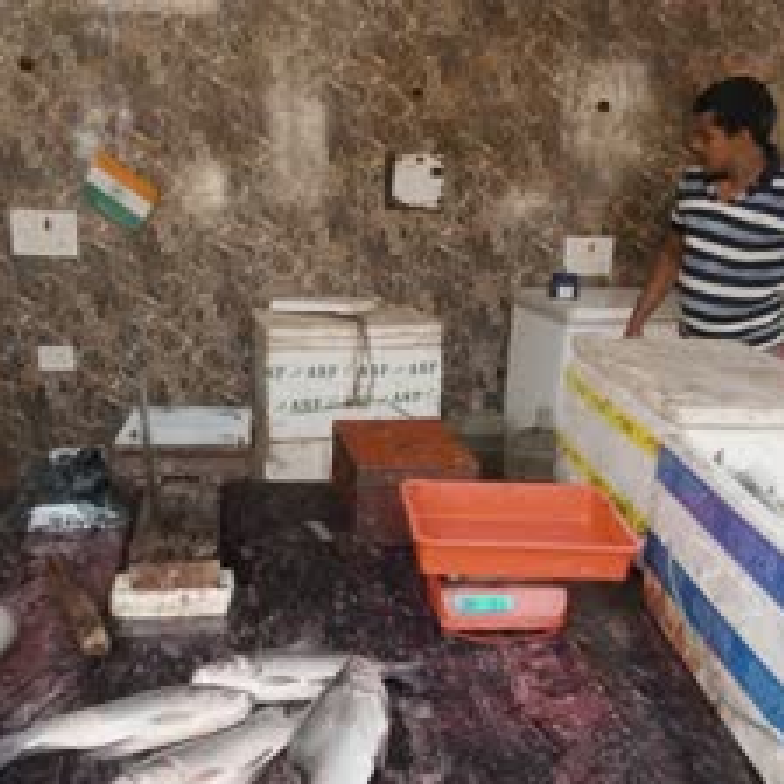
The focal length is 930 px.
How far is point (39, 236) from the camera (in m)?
3.62
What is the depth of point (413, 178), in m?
3.78
